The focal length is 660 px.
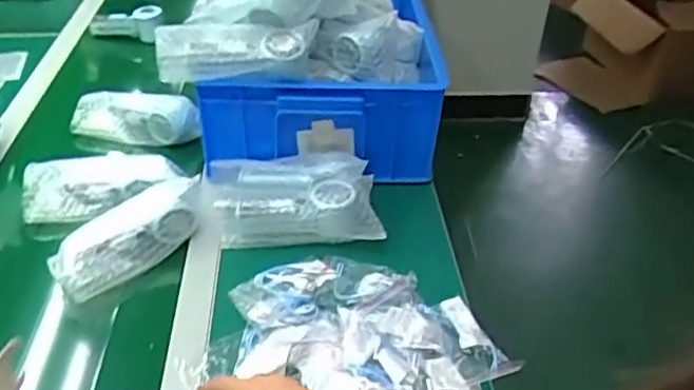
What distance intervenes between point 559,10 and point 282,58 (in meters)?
2.016

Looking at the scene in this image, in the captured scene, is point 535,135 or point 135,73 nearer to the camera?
point 135,73

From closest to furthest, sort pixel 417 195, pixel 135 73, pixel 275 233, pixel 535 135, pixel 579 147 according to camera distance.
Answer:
pixel 275 233
pixel 417 195
pixel 135 73
pixel 579 147
pixel 535 135

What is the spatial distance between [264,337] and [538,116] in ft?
6.802

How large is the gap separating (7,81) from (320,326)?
784 mm

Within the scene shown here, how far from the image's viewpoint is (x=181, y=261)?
2.828 feet

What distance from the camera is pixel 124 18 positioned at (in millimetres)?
1304

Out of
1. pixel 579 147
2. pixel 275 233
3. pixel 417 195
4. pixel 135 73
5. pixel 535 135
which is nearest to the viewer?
pixel 275 233

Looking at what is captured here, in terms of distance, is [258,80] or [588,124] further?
[588,124]

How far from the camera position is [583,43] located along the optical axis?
2.719 m

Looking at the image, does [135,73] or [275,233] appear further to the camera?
[135,73]

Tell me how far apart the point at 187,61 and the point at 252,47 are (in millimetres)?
84

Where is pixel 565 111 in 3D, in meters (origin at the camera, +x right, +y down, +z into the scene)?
(0.897, -0.344, 2.685)

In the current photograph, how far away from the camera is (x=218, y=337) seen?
717mm

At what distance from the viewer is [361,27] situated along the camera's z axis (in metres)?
0.891

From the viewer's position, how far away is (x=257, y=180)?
880mm

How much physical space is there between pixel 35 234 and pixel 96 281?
178mm

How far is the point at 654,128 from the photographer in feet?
7.841

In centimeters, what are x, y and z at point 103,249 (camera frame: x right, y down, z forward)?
(-29.5, 6.6, 79.5)

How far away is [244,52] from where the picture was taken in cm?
82.7

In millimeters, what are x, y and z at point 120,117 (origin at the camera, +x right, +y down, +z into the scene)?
(-357, -122, 1034)

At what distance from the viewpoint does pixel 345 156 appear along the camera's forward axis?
0.859 meters

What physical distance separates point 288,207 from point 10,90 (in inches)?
25.43
